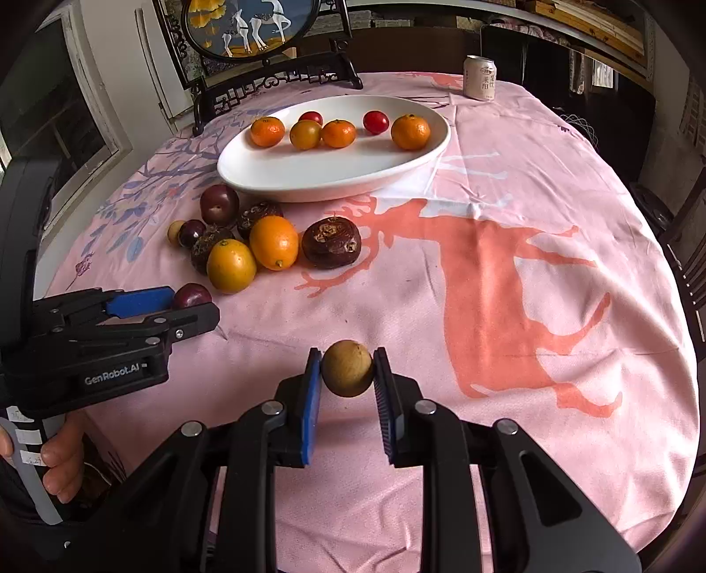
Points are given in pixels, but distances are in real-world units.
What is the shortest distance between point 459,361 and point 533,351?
0.155ft

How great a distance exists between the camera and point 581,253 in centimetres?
15.2

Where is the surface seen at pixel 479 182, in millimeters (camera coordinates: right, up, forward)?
(122, 99, 219)

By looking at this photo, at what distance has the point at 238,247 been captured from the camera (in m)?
0.17

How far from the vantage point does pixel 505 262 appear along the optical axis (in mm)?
163

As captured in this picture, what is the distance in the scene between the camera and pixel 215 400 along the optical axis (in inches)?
5.40

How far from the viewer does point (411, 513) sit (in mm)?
87

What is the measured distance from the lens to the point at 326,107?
1.079 ft

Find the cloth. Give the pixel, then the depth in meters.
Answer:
(485, 308), 0.150 meters

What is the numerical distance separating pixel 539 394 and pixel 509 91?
0.64m

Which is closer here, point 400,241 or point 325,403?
point 325,403

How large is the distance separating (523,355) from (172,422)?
0.21m

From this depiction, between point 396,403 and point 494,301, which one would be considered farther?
point 494,301

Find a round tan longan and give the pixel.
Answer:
(347, 368)

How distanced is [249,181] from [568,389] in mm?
312

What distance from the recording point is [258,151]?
0.980 ft

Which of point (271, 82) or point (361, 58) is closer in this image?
point (271, 82)

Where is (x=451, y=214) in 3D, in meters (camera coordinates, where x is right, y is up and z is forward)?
(0.081, 0.058, 0.199)

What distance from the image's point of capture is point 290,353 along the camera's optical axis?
0.498 ft
